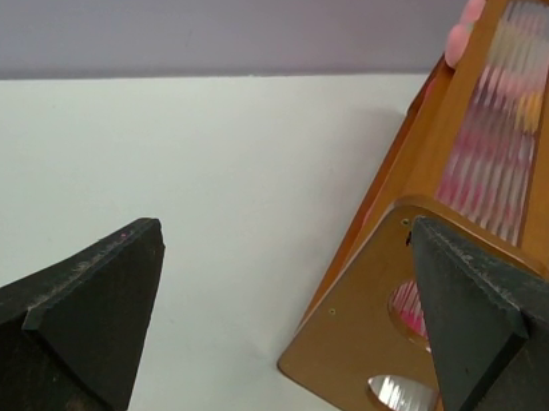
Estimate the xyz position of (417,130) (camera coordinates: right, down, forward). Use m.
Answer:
(0.170, -0.089, 0.606)

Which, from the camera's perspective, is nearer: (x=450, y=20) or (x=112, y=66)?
(x=112, y=66)

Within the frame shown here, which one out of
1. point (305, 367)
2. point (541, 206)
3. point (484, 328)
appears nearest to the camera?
point (484, 328)

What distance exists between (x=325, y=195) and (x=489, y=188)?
1.119ft

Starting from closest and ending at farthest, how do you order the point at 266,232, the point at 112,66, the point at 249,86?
the point at 266,232, the point at 112,66, the point at 249,86

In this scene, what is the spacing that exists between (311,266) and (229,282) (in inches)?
4.09

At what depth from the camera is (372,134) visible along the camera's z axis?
0.796 metres

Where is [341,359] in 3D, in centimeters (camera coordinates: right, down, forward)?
(6.0, 13.6, 46.9)

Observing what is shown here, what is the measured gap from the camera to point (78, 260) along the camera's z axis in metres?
0.111

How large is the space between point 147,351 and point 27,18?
408 millimetres

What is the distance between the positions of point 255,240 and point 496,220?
0.329 meters

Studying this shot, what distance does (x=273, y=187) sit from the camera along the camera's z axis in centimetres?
68.5

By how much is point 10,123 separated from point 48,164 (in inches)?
3.01

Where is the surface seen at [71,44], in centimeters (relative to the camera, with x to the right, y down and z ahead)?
(-25.7, -20.4, 66.3)

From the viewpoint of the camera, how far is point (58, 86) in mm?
682

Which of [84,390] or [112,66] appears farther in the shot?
[112,66]

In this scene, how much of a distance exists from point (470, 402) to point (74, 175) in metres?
0.584

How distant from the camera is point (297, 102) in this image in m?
0.793

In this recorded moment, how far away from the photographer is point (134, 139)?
0.668 meters

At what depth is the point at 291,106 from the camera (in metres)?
0.784

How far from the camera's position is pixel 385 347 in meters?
0.426

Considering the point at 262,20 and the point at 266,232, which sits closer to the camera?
the point at 266,232

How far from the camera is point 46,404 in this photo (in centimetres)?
8.8
